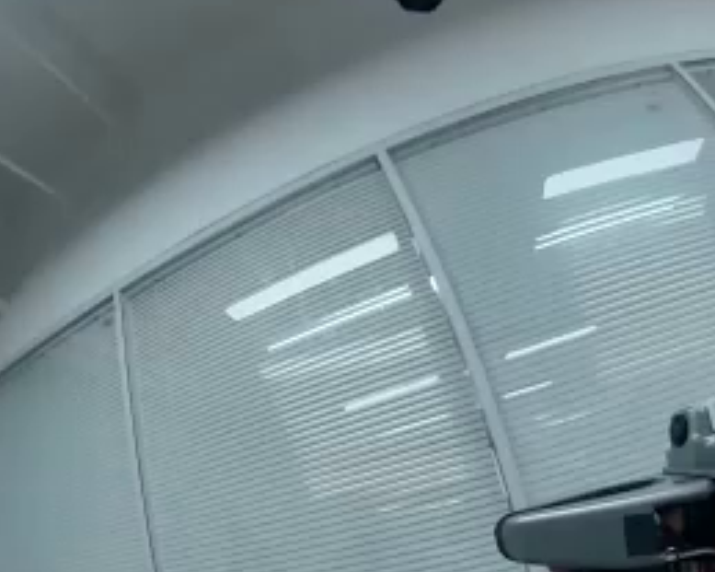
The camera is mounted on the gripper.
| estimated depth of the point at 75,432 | 4.3 ft |
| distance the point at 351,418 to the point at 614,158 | 3.7 ft |
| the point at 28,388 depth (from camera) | 5.0 ft |
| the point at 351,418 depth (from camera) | 3.6 ft |
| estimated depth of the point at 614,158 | 4.2 ft |
